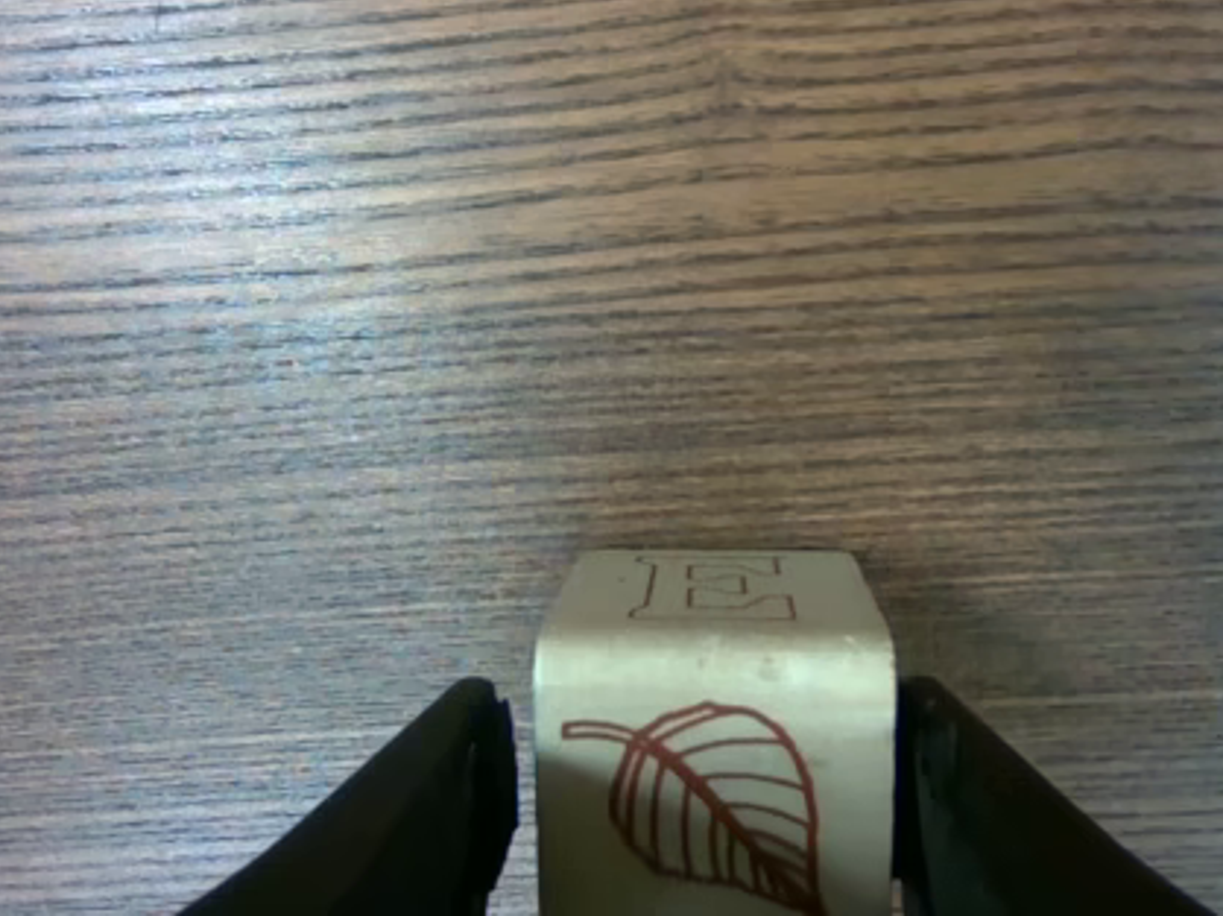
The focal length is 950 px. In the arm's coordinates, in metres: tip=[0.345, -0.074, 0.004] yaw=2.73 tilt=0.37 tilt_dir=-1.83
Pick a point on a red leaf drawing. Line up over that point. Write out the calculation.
Red leaf drawing: pixel (712, 782)
Going straight down, the gripper lands at: (693, 727)
Gap right in the image ≈ 0.002 m
Gap up in the image ≈ 0.003 m
Image right, in the arm's axes = (cos(yaw), sin(yaw)) = (cos(2.73), sin(2.73)) = (-0.916, 0.400)
Image up, in the arm's axes = (-sin(yaw), cos(yaw)) = (-0.400, -0.916)
Move = gap right × image right + gap up × image up = 0.002 × (-0.916, 0.400) + 0.003 × (-0.400, -0.916) = (-0.003, -0.002) m
New position = tip + move = (0.345, -0.074) + (-0.003, -0.002) = (0.342, -0.076) m
Distance to move = √((-0.003)² + (-0.002)²) = 0.004 m
Already lined up (within 0.02 m)? 0.004 < 0.02, so yes
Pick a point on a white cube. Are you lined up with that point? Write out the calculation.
White cube: pixel (712, 657)
Going straight down, the gripper lands at: (693, 727)
Gap right in the image ≈ 0.002 m
Gap up in the image ≈ 0.013 m
Image right, in the arm's axes = (cos(yaw), sin(yaw)) = (cos(2.73), sin(2.73)) = (-0.916, 0.400)
Image up, in the arm's axes = (-sin(yaw), cos(yaw)) = (-0.400, -0.916)
Move = gap right × image right + gap up × image up = 0.002 × (-0.916, 0.400) + 0.013 × (-0.400, -0.916) = (-0.007, -0.011) m
New position = tip + move = (0.345, -0.074) + (-0.007, -0.011) = (0.338, -0.085) m
Distance to move = √((-0.007)² + (-0.011)²) = 0.013 m
Lined up (within 0.02 m)? 0.013 < 0.02, so yes
